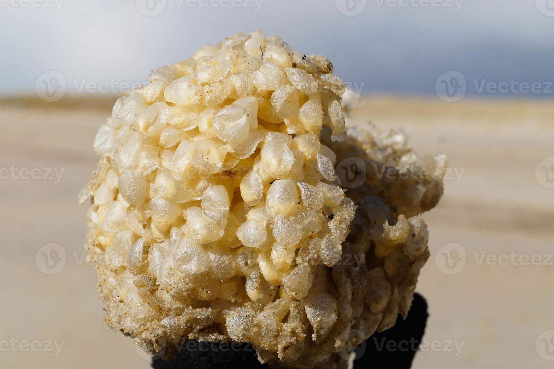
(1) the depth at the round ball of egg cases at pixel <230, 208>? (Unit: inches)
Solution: 7.5 inches
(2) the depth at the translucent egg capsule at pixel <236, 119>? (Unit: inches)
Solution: 7.2 inches
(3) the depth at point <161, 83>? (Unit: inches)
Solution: 7.8 inches
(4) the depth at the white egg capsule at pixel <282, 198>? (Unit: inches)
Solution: 7.2 inches
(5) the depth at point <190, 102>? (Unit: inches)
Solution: 7.5 inches
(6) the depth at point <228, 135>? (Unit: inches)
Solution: 7.2 inches
